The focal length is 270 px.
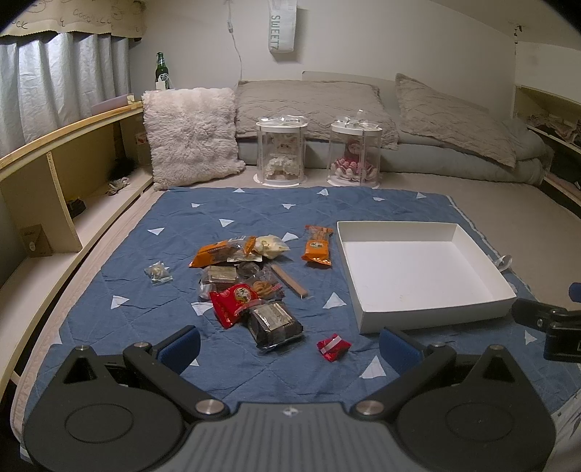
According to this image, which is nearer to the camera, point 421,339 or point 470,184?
point 421,339

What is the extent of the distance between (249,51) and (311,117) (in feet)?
1.861

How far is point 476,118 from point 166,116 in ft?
4.815

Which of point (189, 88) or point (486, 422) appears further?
point (189, 88)

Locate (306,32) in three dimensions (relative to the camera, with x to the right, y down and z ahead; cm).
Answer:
(8.4, -118.4, 99.5)

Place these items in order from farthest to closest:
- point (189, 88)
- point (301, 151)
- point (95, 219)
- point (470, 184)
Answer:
point (189, 88) → point (470, 184) → point (301, 151) → point (95, 219)

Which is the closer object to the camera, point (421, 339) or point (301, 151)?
point (421, 339)

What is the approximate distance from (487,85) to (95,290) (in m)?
2.103

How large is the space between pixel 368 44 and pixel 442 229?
1.155 metres

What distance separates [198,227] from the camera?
2.089ft

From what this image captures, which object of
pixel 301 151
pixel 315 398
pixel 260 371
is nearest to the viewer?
pixel 315 398

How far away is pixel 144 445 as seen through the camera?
1.65 inches

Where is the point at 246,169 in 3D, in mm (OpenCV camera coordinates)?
(-181, -398, 1076)

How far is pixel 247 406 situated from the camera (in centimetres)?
6.1

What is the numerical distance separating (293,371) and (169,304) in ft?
0.764

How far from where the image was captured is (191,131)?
797 mm

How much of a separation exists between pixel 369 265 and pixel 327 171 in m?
0.573

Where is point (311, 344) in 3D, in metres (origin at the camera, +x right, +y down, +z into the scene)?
(0.032, 0.118, 0.388)

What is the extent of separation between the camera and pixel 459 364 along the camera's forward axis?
8.0cm

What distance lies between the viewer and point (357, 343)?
390 mm

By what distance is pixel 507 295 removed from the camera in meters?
0.403

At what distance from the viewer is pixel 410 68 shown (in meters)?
1.094

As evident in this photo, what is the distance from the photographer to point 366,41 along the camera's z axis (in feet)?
3.334
